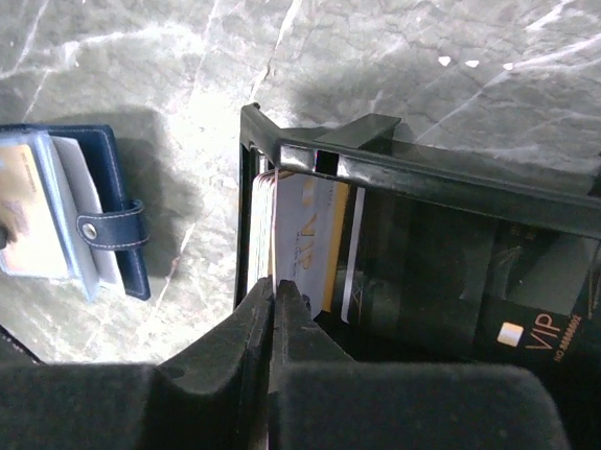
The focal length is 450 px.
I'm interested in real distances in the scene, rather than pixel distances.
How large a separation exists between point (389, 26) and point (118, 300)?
0.809 ft

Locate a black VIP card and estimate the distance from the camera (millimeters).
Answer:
[537, 337], 204 millimeters

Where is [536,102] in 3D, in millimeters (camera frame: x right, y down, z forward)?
(92, -48, 177)

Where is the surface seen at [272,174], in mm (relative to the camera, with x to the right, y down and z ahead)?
(-10, -18, 164)

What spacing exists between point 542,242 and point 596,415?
0.076 metres

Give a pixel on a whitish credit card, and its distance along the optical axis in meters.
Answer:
(263, 222), 0.173 meters

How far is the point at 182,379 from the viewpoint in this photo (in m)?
0.068

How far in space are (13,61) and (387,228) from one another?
250 mm

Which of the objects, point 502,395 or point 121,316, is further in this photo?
point 121,316

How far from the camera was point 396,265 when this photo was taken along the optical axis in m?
0.215

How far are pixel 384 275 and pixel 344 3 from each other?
0.402 feet

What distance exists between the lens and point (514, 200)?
4.56 inches

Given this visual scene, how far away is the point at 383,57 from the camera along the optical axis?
19.4 cm

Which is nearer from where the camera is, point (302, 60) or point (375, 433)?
point (375, 433)

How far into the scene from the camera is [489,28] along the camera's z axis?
0.575 ft

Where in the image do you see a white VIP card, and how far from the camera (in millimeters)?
(307, 238), 197 millimeters

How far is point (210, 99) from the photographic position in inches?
9.14

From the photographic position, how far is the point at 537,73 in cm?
17.4

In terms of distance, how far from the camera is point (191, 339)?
0.299 meters

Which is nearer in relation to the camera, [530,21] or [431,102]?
[530,21]
